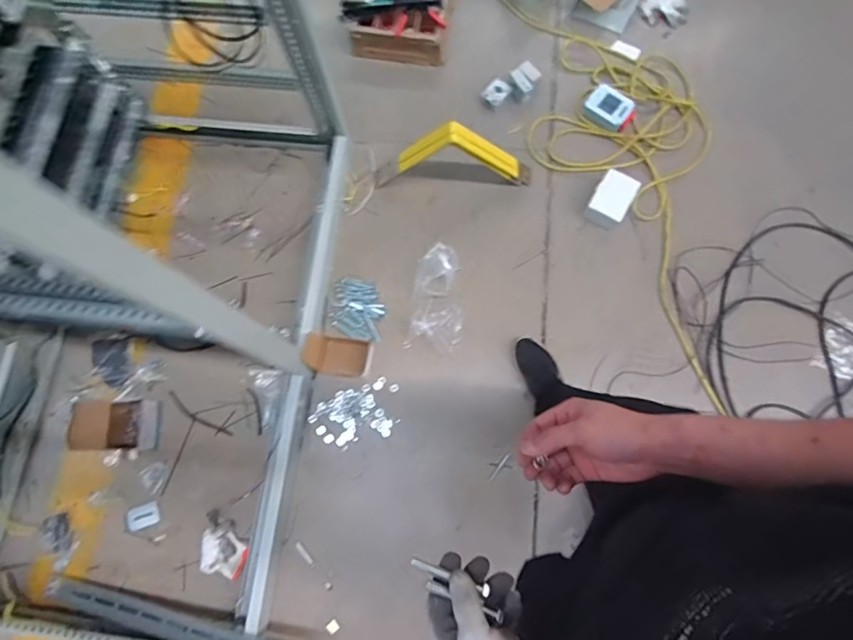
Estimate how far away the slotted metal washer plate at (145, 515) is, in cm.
124.6
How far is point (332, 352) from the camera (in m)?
1.231
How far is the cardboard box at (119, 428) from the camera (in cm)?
127.1
